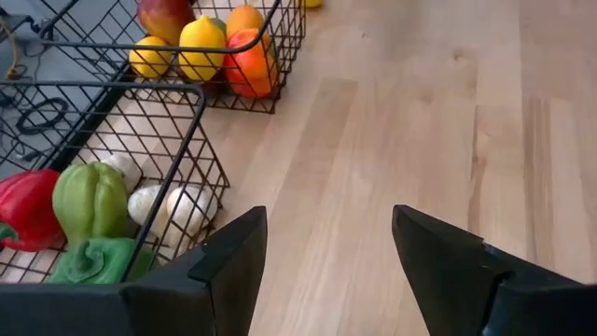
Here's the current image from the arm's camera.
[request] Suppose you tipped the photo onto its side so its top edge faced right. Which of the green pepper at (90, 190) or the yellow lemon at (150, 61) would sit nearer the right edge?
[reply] the yellow lemon
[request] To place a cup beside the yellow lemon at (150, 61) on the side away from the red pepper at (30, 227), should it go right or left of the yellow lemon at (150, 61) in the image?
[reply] right
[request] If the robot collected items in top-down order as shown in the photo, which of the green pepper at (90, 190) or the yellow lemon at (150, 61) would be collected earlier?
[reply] the yellow lemon
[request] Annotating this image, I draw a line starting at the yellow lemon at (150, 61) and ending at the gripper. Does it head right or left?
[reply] right
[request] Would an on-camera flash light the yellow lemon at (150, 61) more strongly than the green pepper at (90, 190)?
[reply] no
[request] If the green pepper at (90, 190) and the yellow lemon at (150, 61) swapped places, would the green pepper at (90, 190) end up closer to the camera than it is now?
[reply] no
